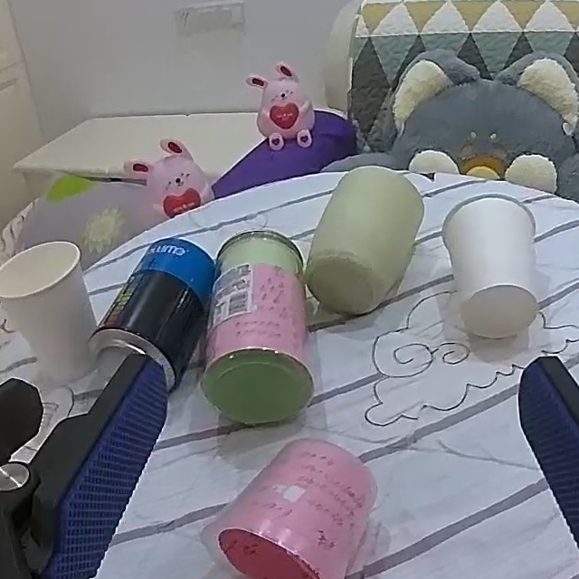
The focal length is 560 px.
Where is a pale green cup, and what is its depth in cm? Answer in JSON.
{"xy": [362, 246], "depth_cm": 39.9}
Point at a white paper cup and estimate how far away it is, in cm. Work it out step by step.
Pixel: (488, 233)
Opposite edges: (453, 268), (535, 264)
Size in pixels = √((535 − 453)² + (268 − 264)²) = 82 px
Real size ≈ 5.8 cm
Depth = focal length × real size / size in pixels = 560 × 5.8 / 82 = 39.6 cm
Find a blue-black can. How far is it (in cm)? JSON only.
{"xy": [156, 316], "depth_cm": 35.6}
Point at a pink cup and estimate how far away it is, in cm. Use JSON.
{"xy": [292, 532], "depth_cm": 20.6}
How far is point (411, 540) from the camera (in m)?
0.25
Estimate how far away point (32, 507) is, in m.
0.07
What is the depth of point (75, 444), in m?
0.08
